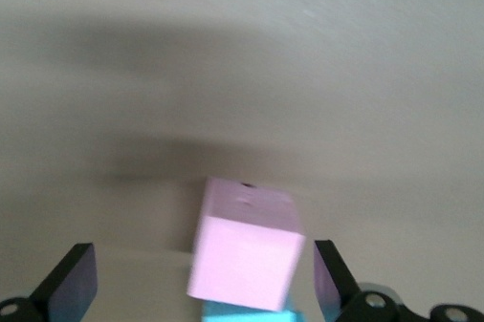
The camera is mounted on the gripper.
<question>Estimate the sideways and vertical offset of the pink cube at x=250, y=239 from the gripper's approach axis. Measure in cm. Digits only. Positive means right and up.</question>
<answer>(2.4, -2.5)</answer>
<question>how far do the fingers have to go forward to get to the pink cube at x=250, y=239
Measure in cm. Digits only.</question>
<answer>5.8</answer>
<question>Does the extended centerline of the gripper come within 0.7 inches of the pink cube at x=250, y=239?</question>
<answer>No</answer>
